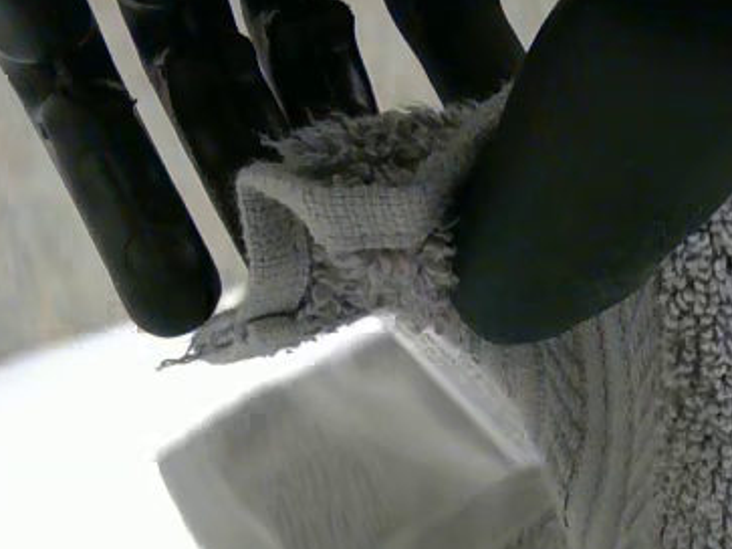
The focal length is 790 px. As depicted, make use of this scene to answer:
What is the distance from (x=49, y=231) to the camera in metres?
0.666

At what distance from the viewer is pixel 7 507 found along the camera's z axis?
0.383 meters

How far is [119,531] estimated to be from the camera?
1.070ft

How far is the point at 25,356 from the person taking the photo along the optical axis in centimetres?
67.4

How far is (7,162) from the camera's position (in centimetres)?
65.0

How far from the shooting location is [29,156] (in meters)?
0.650
